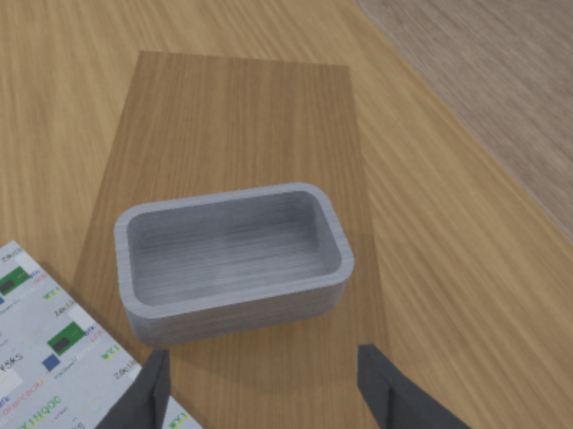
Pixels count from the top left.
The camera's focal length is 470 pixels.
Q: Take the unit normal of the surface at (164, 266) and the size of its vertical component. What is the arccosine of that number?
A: Approximately 0°
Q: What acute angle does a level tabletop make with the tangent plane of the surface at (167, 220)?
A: Approximately 90°
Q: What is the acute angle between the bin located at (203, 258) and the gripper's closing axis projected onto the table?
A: Approximately 12°
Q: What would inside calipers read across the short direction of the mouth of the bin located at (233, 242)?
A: Approximately 7 centimetres
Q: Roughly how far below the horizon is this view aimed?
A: Approximately 51°
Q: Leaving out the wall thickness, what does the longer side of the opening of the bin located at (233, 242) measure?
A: Approximately 13 centimetres
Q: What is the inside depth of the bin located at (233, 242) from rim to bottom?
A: Approximately 3 centimetres
